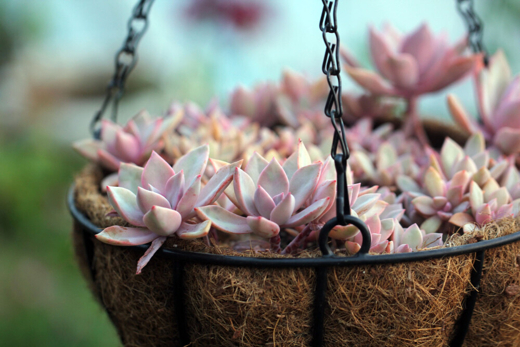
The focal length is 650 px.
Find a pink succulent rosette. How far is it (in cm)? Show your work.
Location: (163, 200)
Edges: (98, 239), (240, 161)
Size in pixels = √((240 - 98)² + (239 - 161)²) = 162 px
Real size ≈ 8.6 cm
Depth = focal length · real size / size in pixels = 650 · 8.6 / 162 = 34.5 cm
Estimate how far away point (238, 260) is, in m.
0.33
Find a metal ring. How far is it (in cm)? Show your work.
Location: (349, 221)
Edges: (318, 238), (369, 232)
Size in pixels = √((369 - 318)² + (238 - 232)²) = 51 px
Real size ≈ 2.5 cm
Depth = focal length · real size / size in pixels = 650 · 2.5 / 51 = 31.9 cm
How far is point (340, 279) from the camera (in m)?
0.33
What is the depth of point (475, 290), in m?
0.36
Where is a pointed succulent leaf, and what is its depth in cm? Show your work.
Location: (126, 235)
Edges: (95, 235), (158, 236)
Size in pixels = √((158 - 95)² + (236 - 235)²) = 63 px
Real size ≈ 3.3 cm
Depth = focal length · real size / size in pixels = 650 · 3.3 / 63 = 34.0 cm
